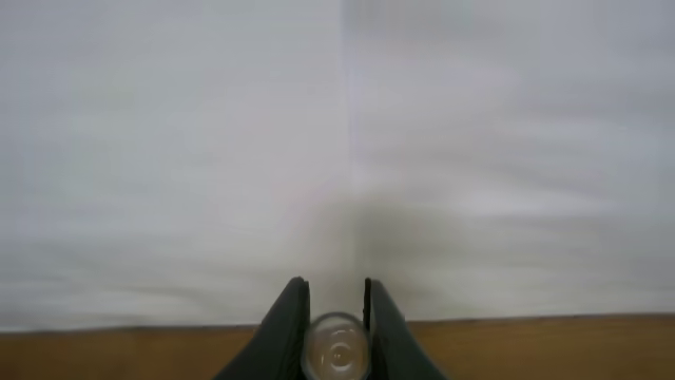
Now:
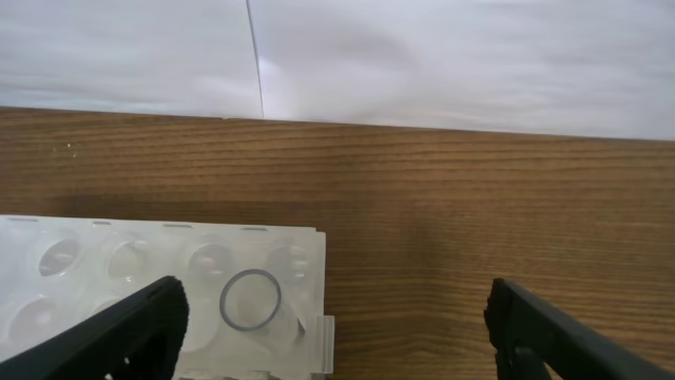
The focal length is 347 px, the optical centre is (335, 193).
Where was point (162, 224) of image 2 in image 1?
out of view
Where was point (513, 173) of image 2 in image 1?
[512, 342]
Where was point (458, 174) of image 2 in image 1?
[478, 345]
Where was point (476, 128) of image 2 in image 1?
[485, 312]
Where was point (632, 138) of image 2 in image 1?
[589, 310]
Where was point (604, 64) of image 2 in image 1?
[545, 281]
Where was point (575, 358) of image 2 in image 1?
on the gripper
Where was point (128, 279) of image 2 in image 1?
out of view
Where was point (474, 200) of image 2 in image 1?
[490, 362]
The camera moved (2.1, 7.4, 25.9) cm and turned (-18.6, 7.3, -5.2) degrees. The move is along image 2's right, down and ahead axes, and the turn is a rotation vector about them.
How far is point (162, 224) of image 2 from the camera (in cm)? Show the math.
Same point in image 1: out of view, so can't triangulate
Estimated depth ≈ 14.4 cm
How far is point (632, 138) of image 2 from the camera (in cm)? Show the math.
Same point in image 1: (589, 310)
Lens distortion: small
Without the rotation = (589, 310) rotated by (18.6, -7.3, 5.2) degrees = (509, 207)
Parallax in x = 509 - 632 = -123 px
Pixels from centre = 509 - 335 = 174 px
Depth = (focal length × move right - pixels from centre × move ahead) / parallax = (347 × 2.1 - 174 × 25.9) / (-123) = (728.7 - 4506.6) / (-123) = -3777.9 / (-123) = 30.7 cm
